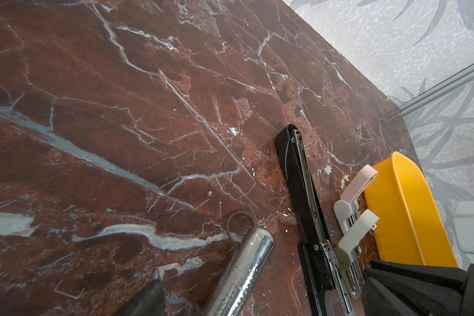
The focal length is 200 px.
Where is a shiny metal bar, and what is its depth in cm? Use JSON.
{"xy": [240, 277], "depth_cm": 15.0}
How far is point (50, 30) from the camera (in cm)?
15.6
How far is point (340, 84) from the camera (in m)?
0.489
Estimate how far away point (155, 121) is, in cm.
18.2
